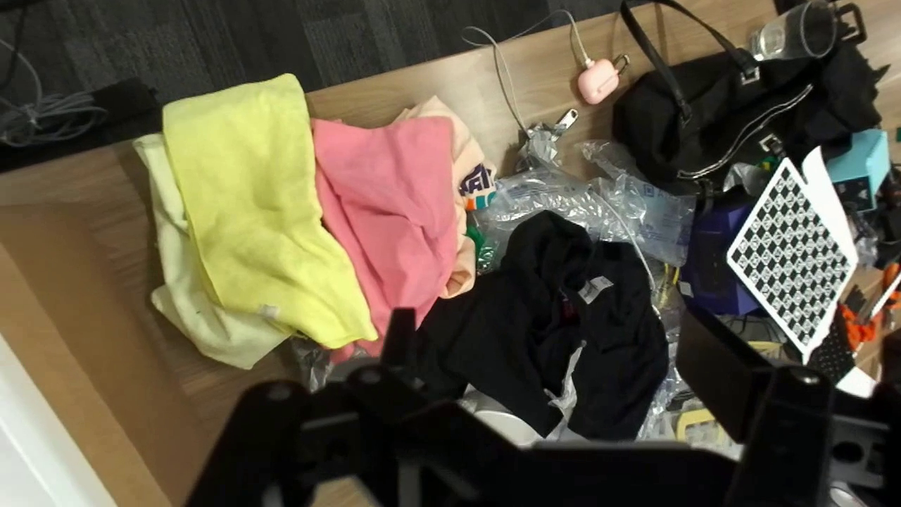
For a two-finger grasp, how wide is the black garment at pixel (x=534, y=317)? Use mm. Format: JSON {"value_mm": 250}
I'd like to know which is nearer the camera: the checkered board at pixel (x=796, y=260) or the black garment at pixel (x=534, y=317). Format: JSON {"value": "black garment"}
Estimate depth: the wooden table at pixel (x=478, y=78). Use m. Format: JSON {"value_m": 0.726}
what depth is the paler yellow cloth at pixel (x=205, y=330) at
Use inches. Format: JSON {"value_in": 22.1}
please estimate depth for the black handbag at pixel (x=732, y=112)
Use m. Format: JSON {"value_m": 0.814}
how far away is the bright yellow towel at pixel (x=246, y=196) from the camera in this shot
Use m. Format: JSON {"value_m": 0.583}
